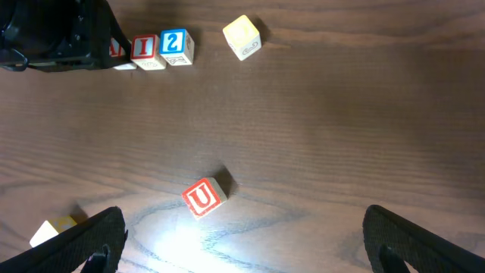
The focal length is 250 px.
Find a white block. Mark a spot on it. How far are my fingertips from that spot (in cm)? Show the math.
Where the fingertips would meet: pixel (239, 225), depth ≈ 9.5 cm
White block: pixel (145, 57), depth ≈ 27.4 cm
Ahead = object depth − fingertip depth = 27.4 − 9.5 = 17.9 cm
Right of the fingertips ≈ -10.5 cm
Down from the fingertips ≈ -12.2 cm
Total distance = √(ahead² + right² + down²) = √(17.9² + (-10.5)² + (-12.2)²) = 24.1 cm
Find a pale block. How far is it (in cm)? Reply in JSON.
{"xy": [54, 226], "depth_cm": 26.7}
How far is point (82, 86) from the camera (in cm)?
32.0
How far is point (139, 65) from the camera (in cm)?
29.3
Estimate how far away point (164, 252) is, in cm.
26.8
